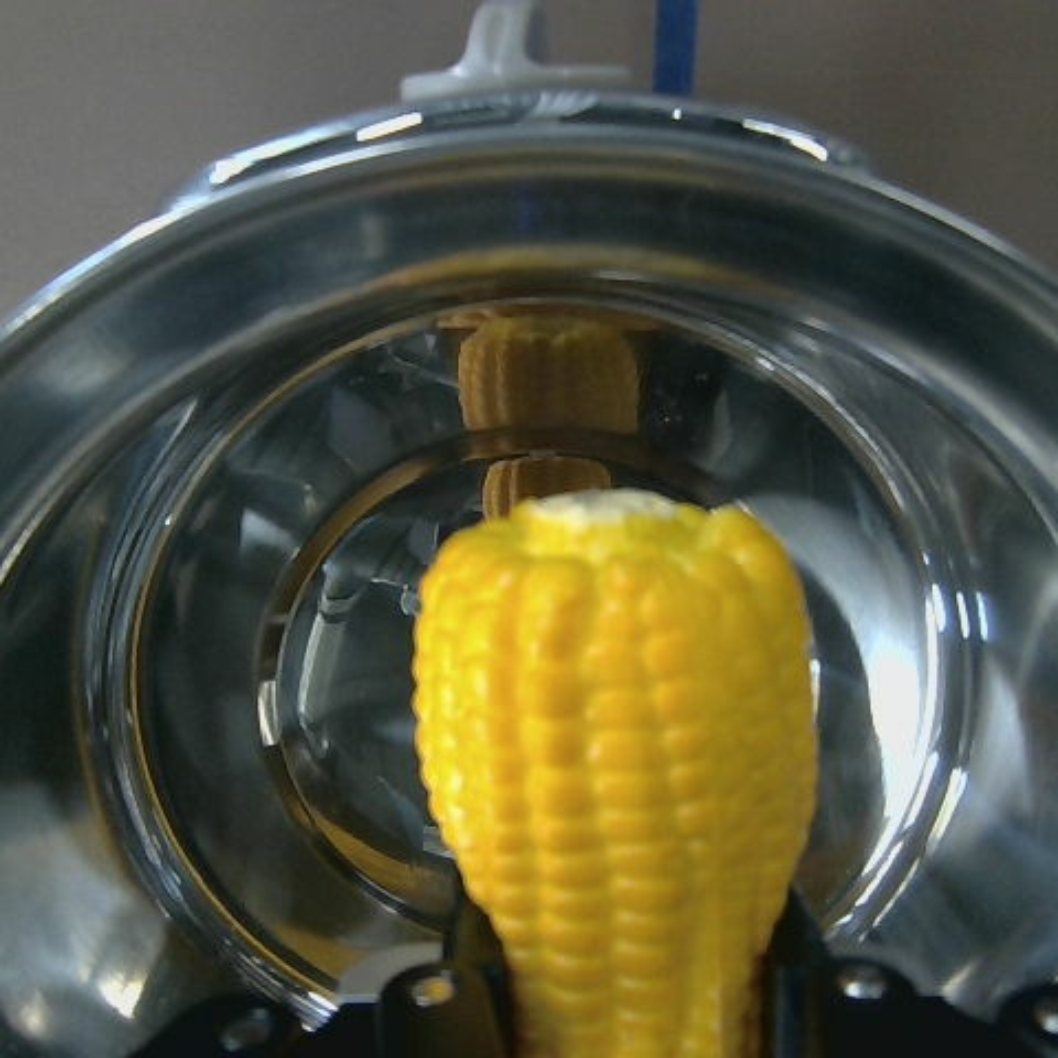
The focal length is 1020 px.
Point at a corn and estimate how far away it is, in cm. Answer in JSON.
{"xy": [613, 699], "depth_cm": 11.2}
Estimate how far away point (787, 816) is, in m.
0.123
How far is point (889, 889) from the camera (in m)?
0.239
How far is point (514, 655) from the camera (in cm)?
11.3
